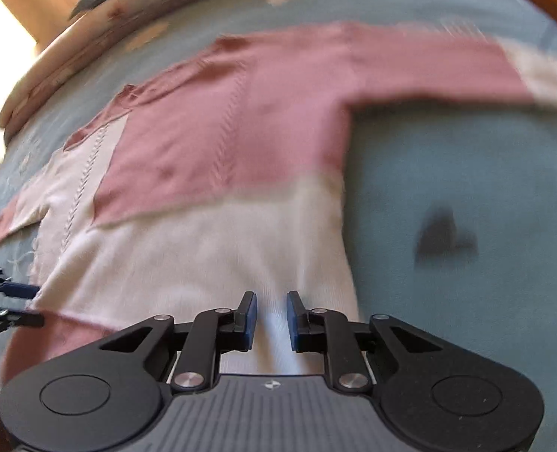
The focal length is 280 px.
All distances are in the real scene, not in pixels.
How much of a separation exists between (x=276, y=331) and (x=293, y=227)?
63 mm

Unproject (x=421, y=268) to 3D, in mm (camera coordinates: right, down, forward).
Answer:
(80, 23, 141)

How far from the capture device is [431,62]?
0.650 ft

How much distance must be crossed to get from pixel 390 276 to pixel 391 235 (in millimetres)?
25

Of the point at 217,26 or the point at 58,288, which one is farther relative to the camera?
the point at 217,26

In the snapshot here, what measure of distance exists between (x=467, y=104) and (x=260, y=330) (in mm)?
230

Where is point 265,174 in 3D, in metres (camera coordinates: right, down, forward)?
(-0.009, -0.036, 0.197)

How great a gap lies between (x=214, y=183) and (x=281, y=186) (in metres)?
0.057

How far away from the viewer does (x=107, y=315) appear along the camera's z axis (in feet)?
0.630

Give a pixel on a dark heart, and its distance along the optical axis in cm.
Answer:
(443, 236), 14.4 cm

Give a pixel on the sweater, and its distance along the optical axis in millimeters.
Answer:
[207, 240], 190 millimeters

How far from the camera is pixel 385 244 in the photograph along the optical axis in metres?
0.154

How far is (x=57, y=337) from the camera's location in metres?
0.201

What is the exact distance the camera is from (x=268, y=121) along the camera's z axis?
220mm

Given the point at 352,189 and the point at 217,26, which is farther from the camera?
the point at 217,26

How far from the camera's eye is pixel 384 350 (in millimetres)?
70

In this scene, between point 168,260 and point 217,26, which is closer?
point 168,260

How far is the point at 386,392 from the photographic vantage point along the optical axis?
50mm

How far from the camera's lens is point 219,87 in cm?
27.3
